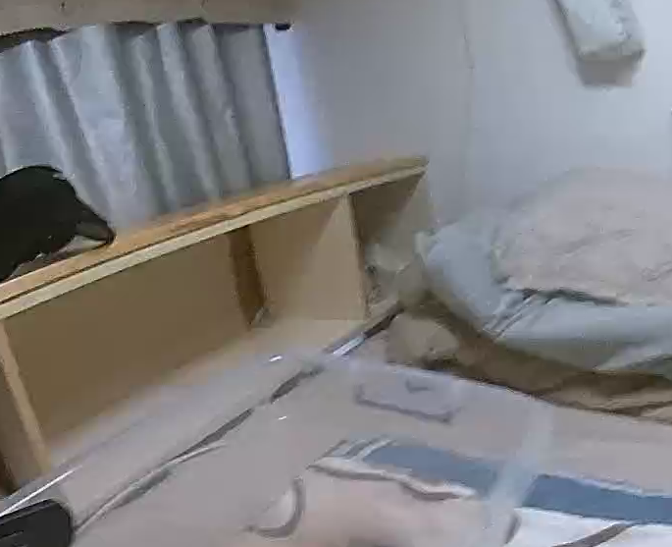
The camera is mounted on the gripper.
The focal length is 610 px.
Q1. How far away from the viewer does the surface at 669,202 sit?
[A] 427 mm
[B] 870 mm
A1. B

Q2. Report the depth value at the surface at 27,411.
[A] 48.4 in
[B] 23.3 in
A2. B

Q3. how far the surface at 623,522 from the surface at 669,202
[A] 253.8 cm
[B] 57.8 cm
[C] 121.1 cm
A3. B

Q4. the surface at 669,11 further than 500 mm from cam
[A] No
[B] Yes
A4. B

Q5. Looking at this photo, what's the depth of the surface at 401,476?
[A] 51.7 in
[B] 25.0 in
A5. B

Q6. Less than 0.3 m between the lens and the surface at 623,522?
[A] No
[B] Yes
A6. A

